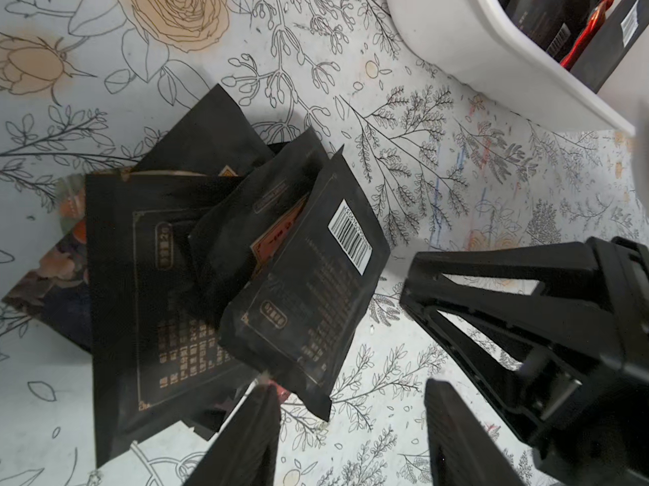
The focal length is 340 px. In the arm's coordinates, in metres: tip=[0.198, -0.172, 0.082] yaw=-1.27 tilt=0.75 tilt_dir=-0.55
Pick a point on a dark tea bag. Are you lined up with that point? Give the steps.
Dark tea bag: pixel (235, 237)
Where the gripper would land if lowered vertically: (285, 349)
Offset right in the image: about -0.019 m
Offset up in the image: about 0.040 m
Image right, in the arm's axes = (cos(yaw), sin(yaw)) = (cos(-1.27), sin(-1.27)) = (0.296, -0.955)
Image up, in the arm's axes = (-sin(yaw), cos(yaw)) = (0.955, 0.296)
Move = offset right * image right + offset up * image up = -0.019 * (0.296, -0.955) + 0.040 * (0.955, 0.296) = (0.033, 0.030) m
Goal = tip + move = (0.198, -0.172) + (0.033, 0.030) = (0.231, -0.142) m
Length of the move = sqrt(0.033^2 + 0.030^2) = 0.045 m
Lined up (within 0.02 m)? 0.045 >= 0.02, so no
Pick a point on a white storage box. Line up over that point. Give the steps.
White storage box: pixel (453, 23)
Where the gripper would land if lowered vertically: (285, 349)
Offset right in the image: about 0.081 m
Offset up in the image: about 0.132 m
Image right, in the arm's axes = (cos(yaw), sin(yaw)) = (cos(-1.27), sin(-1.27)) = (0.296, -0.955)
Image up, in the arm's axes = (-sin(yaw), cos(yaw)) = (0.955, 0.296)
Move = offset right * image right + offset up * image up = 0.081 * (0.296, -0.955) + 0.132 * (0.955, 0.296) = (0.150, -0.038) m
Goal = tip + move = (0.198, -0.172) + (0.150, -0.038) = (0.348, -0.210) m
Length of the move = sqrt(0.150^2 + (-0.038)^2) = 0.155 m
Lined up to begin with (within 0.02 m)? 0.155 >= 0.02, so no
